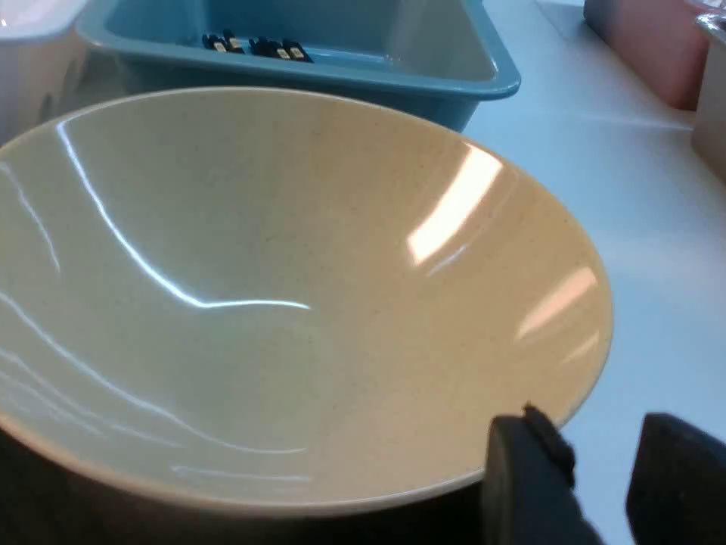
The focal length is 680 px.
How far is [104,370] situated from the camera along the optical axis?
25.4 cm

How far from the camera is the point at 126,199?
29.0cm

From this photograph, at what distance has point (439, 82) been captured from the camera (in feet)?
1.14

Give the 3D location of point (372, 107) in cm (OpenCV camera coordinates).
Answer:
(0.4, -7.6, 31.9)

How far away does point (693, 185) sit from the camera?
500 millimetres

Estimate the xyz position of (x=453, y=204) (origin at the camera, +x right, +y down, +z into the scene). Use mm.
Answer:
(40, -30, 303)

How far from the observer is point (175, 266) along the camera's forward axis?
0.30 meters

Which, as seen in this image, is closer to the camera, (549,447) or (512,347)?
(549,447)

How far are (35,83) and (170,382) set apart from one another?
0.20 meters

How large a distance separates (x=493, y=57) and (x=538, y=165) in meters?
0.13

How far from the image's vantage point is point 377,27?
0.58 meters

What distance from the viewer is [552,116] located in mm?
558

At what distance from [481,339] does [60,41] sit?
0.29m

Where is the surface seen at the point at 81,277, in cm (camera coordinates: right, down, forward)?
(-11.0, 0.2, 26.5)

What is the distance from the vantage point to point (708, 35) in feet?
1.66

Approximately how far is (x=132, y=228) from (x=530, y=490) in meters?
0.24

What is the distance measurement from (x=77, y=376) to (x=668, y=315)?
29.7 centimetres

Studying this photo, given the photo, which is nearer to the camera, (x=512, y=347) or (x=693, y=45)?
(x=512, y=347)

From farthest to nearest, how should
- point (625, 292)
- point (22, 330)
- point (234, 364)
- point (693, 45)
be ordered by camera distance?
point (693, 45) → point (625, 292) → point (234, 364) → point (22, 330)

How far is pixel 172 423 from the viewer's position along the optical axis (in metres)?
0.26

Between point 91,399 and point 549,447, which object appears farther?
point 91,399

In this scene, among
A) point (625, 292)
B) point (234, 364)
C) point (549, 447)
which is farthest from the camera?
point (625, 292)

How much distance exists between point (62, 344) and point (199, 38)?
0.38 meters
